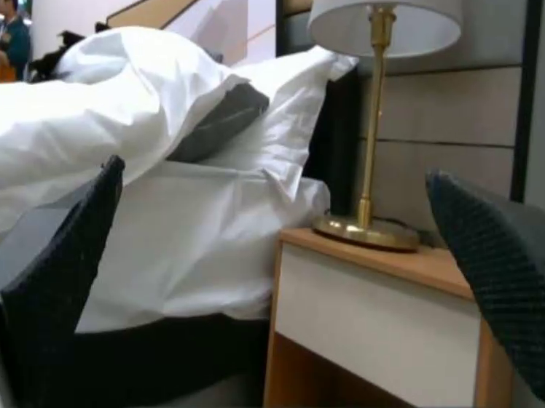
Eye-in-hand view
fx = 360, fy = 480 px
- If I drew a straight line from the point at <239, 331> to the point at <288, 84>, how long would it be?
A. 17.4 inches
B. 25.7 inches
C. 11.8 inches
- A
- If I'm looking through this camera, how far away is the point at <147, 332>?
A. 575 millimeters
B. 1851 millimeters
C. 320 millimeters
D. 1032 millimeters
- A
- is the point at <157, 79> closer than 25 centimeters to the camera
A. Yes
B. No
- B
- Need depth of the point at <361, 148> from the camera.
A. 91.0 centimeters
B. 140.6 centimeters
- A
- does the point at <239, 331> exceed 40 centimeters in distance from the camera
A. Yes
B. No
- A
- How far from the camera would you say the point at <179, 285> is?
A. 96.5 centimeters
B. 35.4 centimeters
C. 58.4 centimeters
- C
